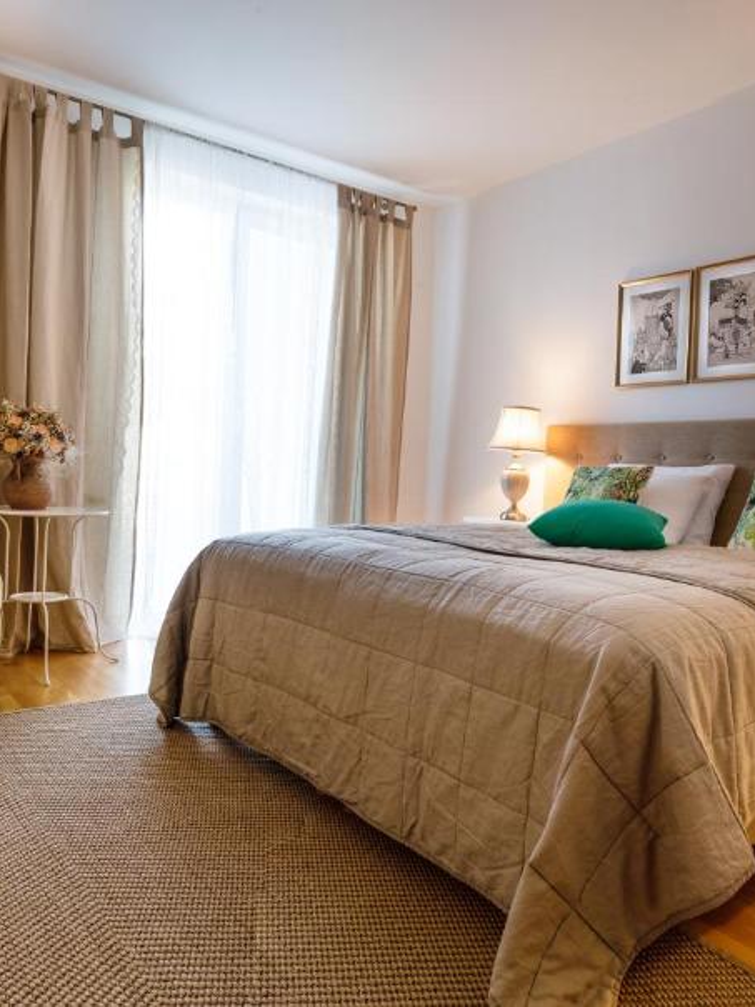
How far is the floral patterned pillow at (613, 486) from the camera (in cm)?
349.6
